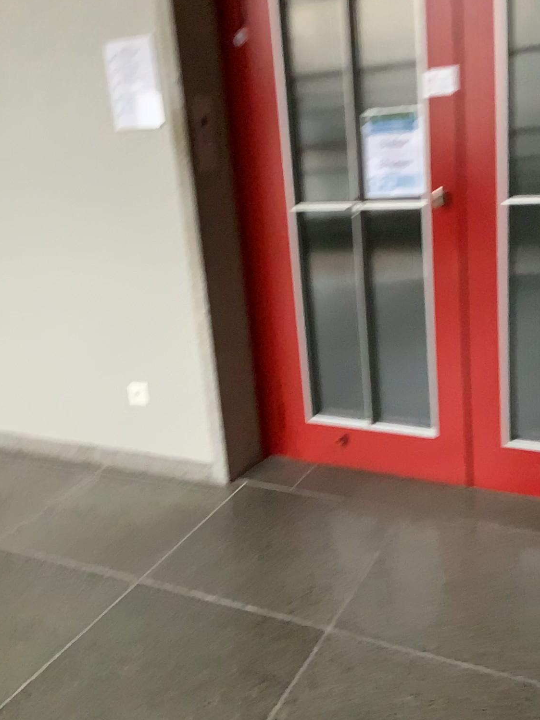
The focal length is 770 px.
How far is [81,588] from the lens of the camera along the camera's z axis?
252 centimetres

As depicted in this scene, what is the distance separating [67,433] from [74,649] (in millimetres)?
1393

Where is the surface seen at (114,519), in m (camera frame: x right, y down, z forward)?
(-0.59, 0.60, 2.94)

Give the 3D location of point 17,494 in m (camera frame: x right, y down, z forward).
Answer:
(-1.04, 0.55, 3.21)

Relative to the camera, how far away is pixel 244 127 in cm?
284

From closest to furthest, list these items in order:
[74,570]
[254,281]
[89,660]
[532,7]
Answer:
[89,660] < [74,570] < [254,281] < [532,7]

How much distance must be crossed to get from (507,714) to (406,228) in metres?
1.55

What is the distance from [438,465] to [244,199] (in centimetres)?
127

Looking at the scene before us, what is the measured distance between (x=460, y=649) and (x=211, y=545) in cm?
96

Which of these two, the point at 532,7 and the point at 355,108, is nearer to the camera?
the point at 355,108

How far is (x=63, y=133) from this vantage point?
2972 millimetres

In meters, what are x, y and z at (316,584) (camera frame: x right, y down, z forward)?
(0.14, 0.69, 2.41)

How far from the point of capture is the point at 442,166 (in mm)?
2548

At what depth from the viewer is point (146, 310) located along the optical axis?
120 inches

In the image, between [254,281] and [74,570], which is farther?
[254,281]

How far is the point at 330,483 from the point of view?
3.06m

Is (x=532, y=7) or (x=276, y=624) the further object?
(x=532, y=7)

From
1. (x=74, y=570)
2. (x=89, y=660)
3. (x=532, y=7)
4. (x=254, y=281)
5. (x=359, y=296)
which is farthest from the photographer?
(x=532, y=7)

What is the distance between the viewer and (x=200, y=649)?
2.18m

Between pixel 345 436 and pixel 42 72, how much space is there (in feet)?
6.10

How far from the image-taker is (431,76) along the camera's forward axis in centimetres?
247

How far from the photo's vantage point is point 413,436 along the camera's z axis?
2.94 metres

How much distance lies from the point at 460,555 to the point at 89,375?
1.72 meters
